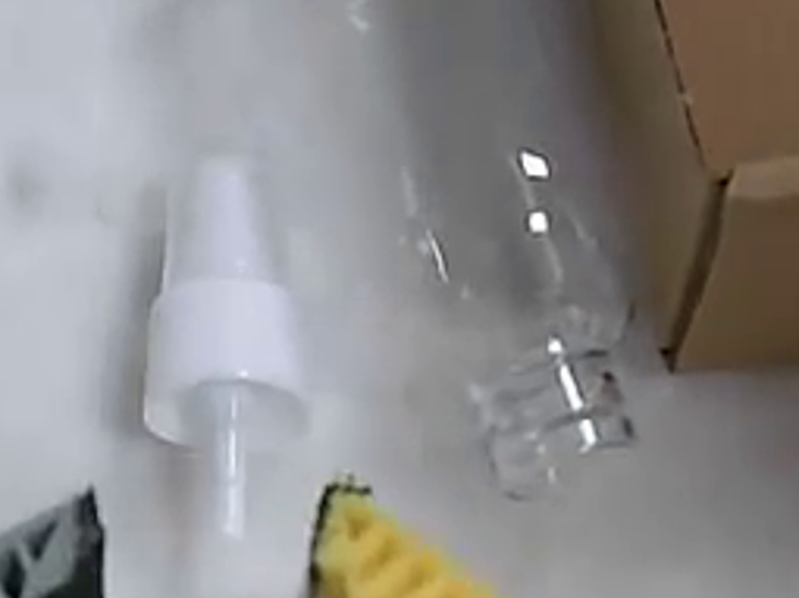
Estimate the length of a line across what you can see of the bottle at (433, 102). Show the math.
Real span ≈ 4.1 cm
Endpoints: (302, 139), (558, 68)
Span in the image = sqrt((558 - 302)^2 + (139 - 68)^2) = 266 px
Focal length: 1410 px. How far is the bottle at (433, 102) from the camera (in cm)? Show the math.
Depth = focal length * real span / span in the image = 1410 * 4.1 / 266 = 21.7 cm
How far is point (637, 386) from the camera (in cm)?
19.5
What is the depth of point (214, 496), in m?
0.203
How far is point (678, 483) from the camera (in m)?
0.188
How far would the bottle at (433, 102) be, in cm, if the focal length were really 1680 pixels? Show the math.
Depth = focal length * real span / span in the image = 1680 * 4.1 / 266 = 25.9 cm
